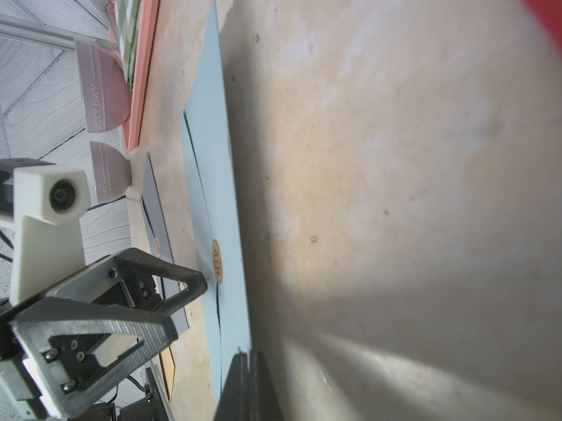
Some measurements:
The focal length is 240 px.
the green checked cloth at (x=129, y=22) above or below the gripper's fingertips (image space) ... above
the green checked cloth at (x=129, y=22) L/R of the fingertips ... left
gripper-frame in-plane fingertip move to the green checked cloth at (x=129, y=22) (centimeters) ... left by 12, up by 15
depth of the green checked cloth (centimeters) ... 23
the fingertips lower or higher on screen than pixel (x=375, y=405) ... higher
